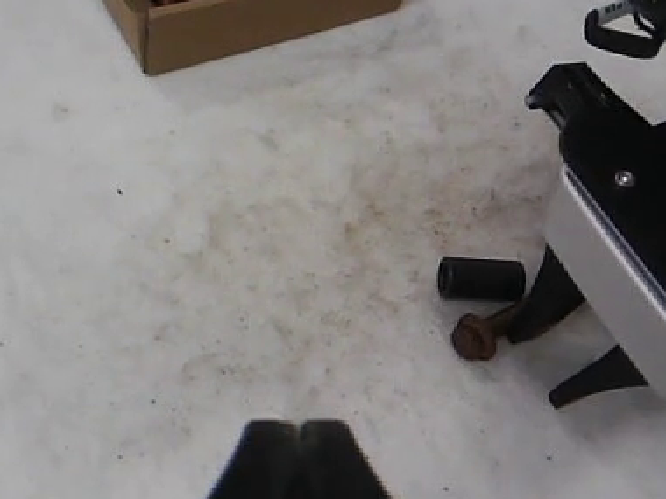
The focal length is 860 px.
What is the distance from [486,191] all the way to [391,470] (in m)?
0.150

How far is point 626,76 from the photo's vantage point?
1.587 feet

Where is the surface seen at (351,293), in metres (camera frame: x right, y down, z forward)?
(0.008, 0.019, 0.374)

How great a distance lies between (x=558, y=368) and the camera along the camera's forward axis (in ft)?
1.223

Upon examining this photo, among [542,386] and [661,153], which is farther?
[542,386]

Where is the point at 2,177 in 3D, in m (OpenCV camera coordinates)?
(-0.144, -0.031, 0.370)

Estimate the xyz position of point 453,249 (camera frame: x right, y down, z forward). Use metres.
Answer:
(0.054, 0.000, 0.397)

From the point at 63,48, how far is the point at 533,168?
238 millimetres

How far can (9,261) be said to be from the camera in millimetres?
349

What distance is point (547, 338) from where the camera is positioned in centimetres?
38.0

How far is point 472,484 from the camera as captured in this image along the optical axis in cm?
33.7

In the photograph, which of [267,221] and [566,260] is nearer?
[566,260]

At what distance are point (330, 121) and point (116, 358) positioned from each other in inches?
6.38

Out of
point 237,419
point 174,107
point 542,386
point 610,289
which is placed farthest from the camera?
point 174,107

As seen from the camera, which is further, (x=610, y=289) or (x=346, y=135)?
(x=346, y=135)

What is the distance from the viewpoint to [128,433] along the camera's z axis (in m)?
0.320

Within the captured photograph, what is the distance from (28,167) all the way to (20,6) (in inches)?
4.02

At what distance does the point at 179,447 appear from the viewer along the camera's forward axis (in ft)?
1.055

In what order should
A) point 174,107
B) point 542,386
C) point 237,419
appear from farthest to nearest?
point 174,107, point 542,386, point 237,419

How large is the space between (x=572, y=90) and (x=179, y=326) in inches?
6.90

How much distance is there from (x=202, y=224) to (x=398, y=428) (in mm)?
121

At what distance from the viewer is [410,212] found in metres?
0.404

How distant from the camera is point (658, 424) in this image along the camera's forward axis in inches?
14.45
